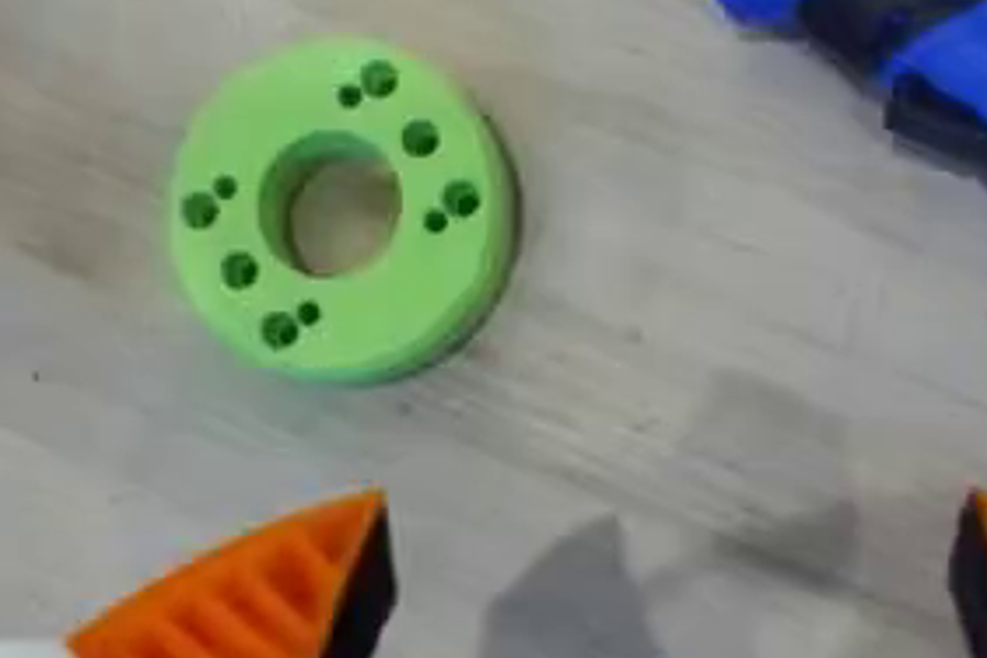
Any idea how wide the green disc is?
3.6 inches.
